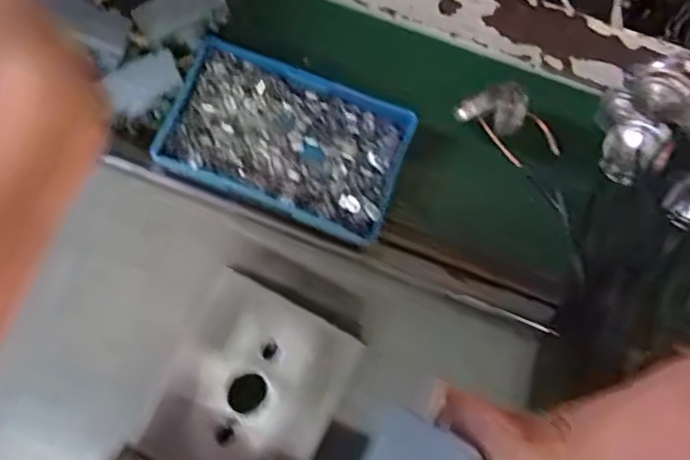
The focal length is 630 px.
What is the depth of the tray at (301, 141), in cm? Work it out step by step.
Edges: (174, 99), (396, 184)
True size: about 12.1 cm
Size in the image = sqrt((396 - 174)^2 + (184 - 99)^2) = 238 px
Depth = focal length * true size / size in the image = 630 * 12.1 / 238 = 32.0 cm
